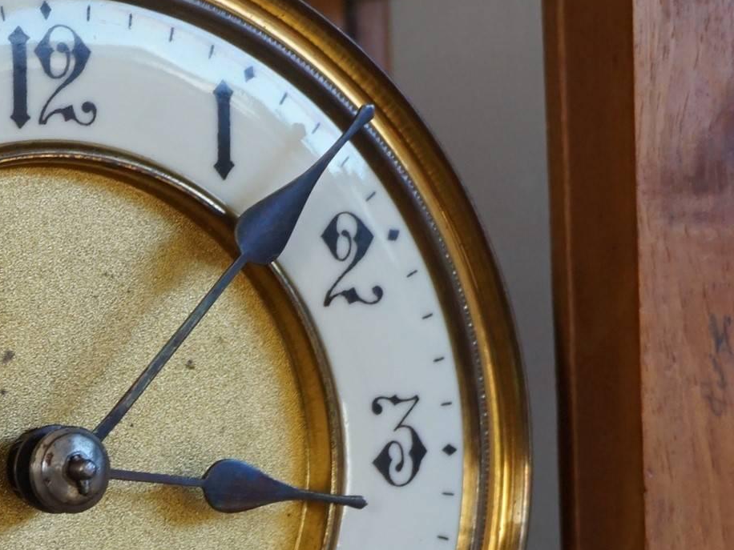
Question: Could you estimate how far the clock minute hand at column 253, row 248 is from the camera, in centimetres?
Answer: Close to 61.5 cm.

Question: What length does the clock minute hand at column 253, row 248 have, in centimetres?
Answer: Roughly 7.5 cm at its longest.

